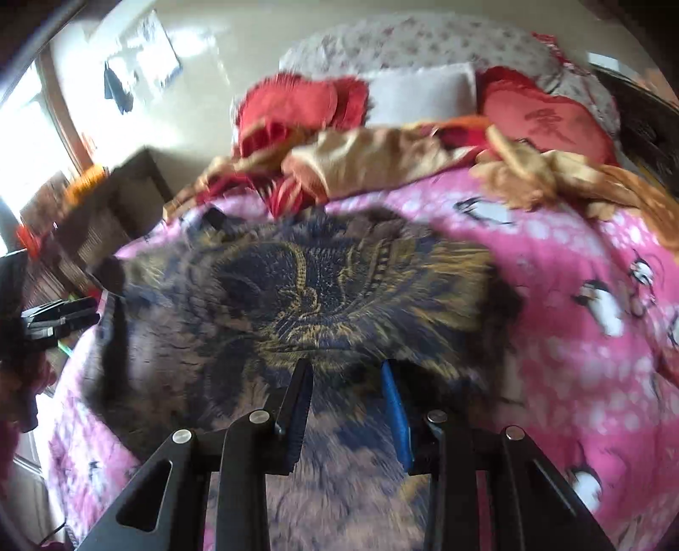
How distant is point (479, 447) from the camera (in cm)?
6.3

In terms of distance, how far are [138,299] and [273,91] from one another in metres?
0.674

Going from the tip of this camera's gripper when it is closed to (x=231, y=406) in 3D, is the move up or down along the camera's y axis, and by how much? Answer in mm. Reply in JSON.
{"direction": "down", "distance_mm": 33}

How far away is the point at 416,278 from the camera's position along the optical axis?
0.128 metres

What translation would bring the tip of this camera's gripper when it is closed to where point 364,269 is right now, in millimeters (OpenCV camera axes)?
(11, -53, 11)

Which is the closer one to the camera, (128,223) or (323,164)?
(323,164)

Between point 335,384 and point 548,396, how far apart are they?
0.131 metres

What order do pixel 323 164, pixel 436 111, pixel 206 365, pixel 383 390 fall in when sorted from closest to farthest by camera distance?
1. pixel 383 390
2. pixel 206 365
3. pixel 323 164
4. pixel 436 111

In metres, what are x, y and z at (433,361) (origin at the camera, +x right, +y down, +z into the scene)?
(0.041, 0.028, 0.110)

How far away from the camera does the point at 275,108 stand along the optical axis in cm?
53.9

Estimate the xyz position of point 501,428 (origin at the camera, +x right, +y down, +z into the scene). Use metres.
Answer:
(0.083, 0.067, 0.104)

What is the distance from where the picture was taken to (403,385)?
0.313ft

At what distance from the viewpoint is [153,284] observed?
222 millimetres

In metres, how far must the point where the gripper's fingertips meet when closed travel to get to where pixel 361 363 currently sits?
0.011

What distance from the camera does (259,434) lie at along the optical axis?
6.9 centimetres

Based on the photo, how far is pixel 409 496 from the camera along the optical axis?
92 millimetres

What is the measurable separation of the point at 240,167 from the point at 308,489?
0.338 metres

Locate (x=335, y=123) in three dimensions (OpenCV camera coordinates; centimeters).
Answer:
(-1.3, -40.0, 49.5)

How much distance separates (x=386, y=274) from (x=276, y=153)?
24.2 cm

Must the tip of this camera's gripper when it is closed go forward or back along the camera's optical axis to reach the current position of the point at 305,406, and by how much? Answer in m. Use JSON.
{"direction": "back", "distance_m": 0.033}

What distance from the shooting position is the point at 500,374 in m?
0.116

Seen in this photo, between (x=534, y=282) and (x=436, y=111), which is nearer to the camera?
(x=534, y=282)

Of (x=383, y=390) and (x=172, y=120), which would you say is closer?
(x=383, y=390)

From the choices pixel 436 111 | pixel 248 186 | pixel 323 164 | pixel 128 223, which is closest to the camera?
pixel 323 164

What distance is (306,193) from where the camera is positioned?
0.244 metres

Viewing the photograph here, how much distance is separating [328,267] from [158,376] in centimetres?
19.1

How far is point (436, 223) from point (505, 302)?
0.087 metres
